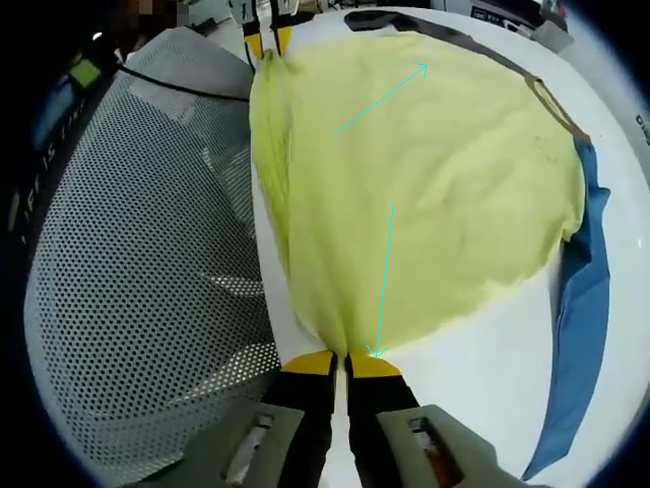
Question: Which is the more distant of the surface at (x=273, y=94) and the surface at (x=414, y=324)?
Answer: surface at (x=273, y=94)

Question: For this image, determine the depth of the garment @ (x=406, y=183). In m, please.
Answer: 0.133

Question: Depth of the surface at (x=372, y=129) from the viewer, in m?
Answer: 0.146

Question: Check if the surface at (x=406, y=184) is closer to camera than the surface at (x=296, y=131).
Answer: Yes

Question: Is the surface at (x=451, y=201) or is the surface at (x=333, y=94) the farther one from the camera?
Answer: surface at (x=333, y=94)

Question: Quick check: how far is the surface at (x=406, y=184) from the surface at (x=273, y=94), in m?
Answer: 0.172

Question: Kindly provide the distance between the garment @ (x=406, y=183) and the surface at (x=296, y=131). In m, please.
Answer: 0.100

